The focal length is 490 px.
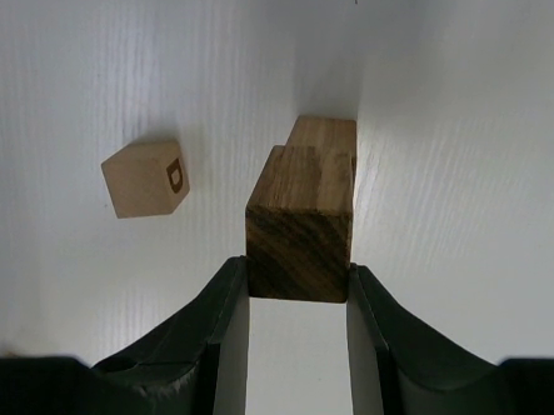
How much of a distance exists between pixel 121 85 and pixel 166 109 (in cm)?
2.5

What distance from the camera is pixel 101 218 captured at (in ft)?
0.94

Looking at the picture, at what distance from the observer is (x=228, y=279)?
12.5cm

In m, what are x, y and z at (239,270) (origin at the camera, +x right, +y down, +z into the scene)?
(-0.010, 0.017, 0.135)

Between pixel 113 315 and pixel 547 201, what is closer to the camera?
pixel 547 201

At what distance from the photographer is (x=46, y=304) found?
0.32m

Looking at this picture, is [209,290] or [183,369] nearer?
[183,369]

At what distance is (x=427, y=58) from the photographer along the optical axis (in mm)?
225

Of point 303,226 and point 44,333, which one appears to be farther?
point 44,333

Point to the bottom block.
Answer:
(329, 143)

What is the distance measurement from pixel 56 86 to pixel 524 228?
25.4cm

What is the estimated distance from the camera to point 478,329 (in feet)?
0.93

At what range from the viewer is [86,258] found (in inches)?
11.82

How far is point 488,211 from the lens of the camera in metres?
0.25

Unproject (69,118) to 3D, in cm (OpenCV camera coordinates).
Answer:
(-10.8, -4.7, 26.3)

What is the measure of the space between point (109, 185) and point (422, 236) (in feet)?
0.54

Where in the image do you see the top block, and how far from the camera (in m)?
[298,226], 0.134 m

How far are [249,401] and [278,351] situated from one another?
0.25 metres

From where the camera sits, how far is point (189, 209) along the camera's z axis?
277mm
